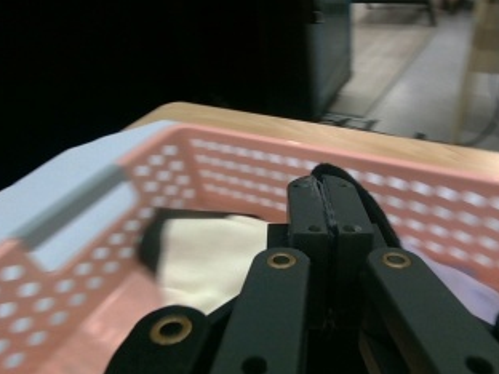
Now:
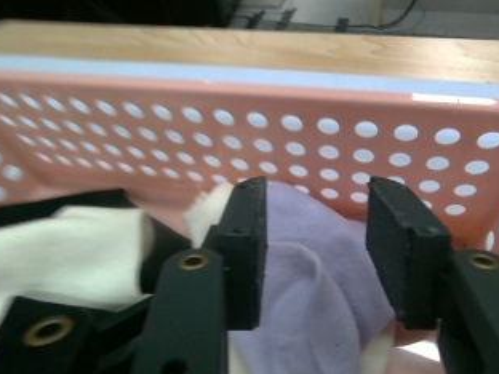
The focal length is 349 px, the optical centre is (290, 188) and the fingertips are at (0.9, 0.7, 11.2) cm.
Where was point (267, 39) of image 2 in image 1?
[367, 136]
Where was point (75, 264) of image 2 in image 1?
[233, 250]
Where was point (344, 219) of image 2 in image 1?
[435, 262]
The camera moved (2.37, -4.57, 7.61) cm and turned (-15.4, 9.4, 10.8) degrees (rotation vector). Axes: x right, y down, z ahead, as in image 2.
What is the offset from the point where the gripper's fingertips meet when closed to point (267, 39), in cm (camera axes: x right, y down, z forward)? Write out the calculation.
In image 1: (367, 136)
Lens distortion: small
Corrected for the turn = (367, 136) rotated by (15.4, -9.4, -10.8) degrees = (292, 27)
Parallax in x = 292 − 267 = 25 px
Pixels from centre = 292 − 290 = 2 px
Depth = (focal length × move right − pixels from centre × move ahead) / parallax = (349 × 2.37 − 2 × 7.61) / 25 = (827.13 − 15.22) / 25 = 811.91 / 25 = 32.5 cm
Right of the camera = (x − centre x) × depth / focal length = (267 − 290) × 32.5 / 349 = -2.1 cm
Down from the camera = (y − centre y) × depth / focal length = (39 − 188) × 32.5 / 349 = -13.9 cm
Offset = (right, down, depth) − fingertips = (-2.1, -13.9, 32.5) − (0.9, 0.7, 11.2) = (-3.0, -14.6, 21.3) cm
If I closed now, would that point be between the fingertips? no
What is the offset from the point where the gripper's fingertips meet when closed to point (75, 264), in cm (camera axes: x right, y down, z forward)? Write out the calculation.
In image 1: (233, 250)
Lens distortion: small
Corrected for the turn = (233, 250) rotated by (15.4, -9.4, -10.8) degrees = (178, 172)
Parallax in x = 178 − 75 = 103 px
Pixels from centre = 178 − 290 = -112 px
Depth = (focal length × move right − pixels from centre × move ahead) / parallax = (349 × 2.37 − (-112) × 7.61) / 103 = (827.13 − (-852.32)) / 103 = 1679.45 / 103 = 16.3 cm
Right of the camera = (x − centre x) × depth / focal length = (75 − 290) × 16.3 / 349 = -10.0 cm
Down from the camera = (y − centre y) × depth / focal length = (264 − 188) × 16.3 / 349 = 3.5 cm
Offset = (right, down, depth) − fingertips = (-10.0, 3.5, 16.3) − (0.9, 0.7, 11.2) = (-10.9, 2.8, 5.1) cm
If I closed now, would that point be between the fingertips? no
